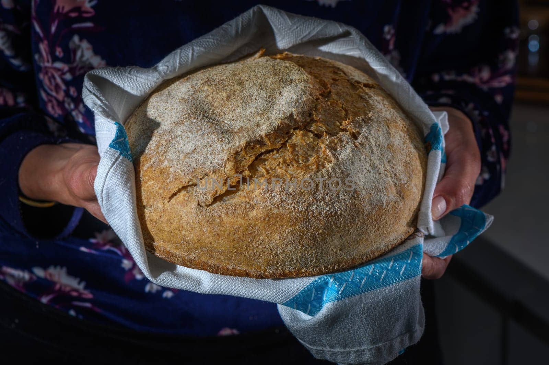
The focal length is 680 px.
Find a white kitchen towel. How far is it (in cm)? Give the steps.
Location: (310, 301)
Edge pixels: (101, 68), (422, 320)
Size in pixels = √((422 − 101)² + (320 − 68)²) = 408 px
Real size ≈ 37.5 cm
Depth = focal length × real size / size in pixels = 680 × 37.5 / 408 = 62.5 cm
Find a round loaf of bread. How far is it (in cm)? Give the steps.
Location: (274, 168)
Edge pixels: (136, 166), (424, 170)
Size in pixels = √((424 − 136)² + (170 − 166)²) = 288 px
Real size ≈ 25.8 cm
Depth = focal length × real size / size in pixels = 680 × 25.8 / 288 = 60.9 cm
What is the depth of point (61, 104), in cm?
78.9
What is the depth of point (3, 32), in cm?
75.2
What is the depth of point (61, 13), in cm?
72.9
